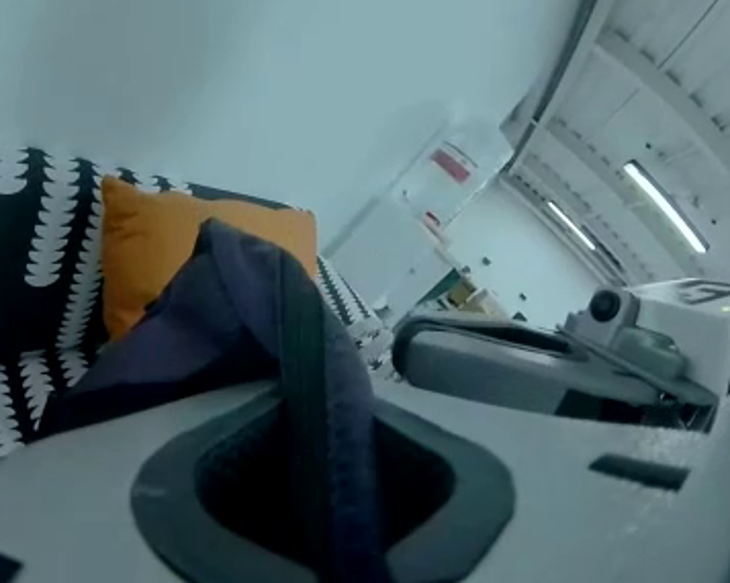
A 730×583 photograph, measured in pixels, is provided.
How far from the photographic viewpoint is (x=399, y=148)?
3.626ft

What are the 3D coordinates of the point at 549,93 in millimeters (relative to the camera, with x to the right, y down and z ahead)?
(2243, -2150, 2934)

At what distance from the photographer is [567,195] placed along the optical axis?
5.189m

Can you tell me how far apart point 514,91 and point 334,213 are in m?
1.733

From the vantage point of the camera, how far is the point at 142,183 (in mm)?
360

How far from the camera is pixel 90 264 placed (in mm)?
327

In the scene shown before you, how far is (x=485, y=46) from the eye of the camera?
0.936 meters

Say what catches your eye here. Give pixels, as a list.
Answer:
- dark backpack strap [317, 397]

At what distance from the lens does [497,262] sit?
6.399 m

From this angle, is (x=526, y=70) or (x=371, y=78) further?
(x=526, y=70)

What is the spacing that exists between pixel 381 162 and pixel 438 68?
38.9 cm

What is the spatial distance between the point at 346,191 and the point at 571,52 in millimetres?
2792

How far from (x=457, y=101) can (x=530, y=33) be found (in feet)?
2.205

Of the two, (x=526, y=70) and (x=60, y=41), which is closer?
(x=60, y=41)

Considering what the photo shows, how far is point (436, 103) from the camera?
40.56 inches

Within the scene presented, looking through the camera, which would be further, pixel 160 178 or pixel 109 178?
pixel 160 178

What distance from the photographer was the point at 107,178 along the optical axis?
0.847ft

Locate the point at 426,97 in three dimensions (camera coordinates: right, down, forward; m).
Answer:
(0.232, -0.648, 0.924)
